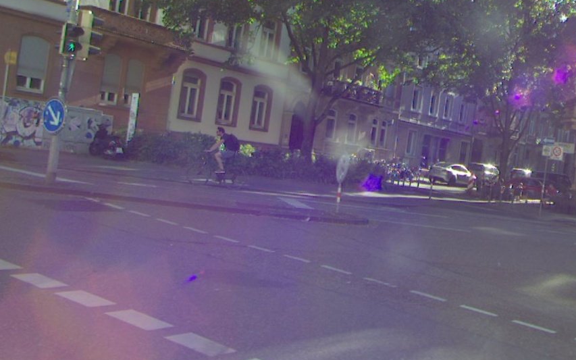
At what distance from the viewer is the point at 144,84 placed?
3310cm

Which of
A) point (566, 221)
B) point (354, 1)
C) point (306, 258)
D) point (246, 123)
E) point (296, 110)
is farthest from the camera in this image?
point (296, 110)

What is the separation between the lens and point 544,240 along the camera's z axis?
16.3m

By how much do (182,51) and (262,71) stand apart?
21.2ft

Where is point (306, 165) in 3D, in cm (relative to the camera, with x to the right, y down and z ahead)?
(90, -66, 3074)

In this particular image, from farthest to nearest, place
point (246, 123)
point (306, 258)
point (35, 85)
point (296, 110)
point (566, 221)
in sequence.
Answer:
point (296, 110) > point (246, 123) > point (35, 85) > point (566, 221) > point (306, 258)

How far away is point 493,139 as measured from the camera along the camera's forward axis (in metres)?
60.3

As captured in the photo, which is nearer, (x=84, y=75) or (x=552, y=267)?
(x=552, y=267)

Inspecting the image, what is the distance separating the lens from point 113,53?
3167 centimetres

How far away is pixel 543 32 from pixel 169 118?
62.6 ft

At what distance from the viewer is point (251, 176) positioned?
2129cm

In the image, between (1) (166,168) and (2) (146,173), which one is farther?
(1) (166,168)

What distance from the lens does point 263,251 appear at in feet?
31.7

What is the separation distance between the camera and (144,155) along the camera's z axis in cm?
2538

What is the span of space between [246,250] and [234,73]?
28.2 meters

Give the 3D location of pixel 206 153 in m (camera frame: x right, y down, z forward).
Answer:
(-2.92, -0.97, 26.01)

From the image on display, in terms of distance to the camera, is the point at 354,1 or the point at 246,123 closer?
the point at 354,1

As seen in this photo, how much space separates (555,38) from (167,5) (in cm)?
1858

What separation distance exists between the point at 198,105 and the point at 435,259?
2601 centimetres

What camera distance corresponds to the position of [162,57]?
3258 cm

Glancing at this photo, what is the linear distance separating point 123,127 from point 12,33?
222 inches

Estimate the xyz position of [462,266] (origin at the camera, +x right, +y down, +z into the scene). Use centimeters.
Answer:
(285, 137, 1061)

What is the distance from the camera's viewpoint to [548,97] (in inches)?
1540
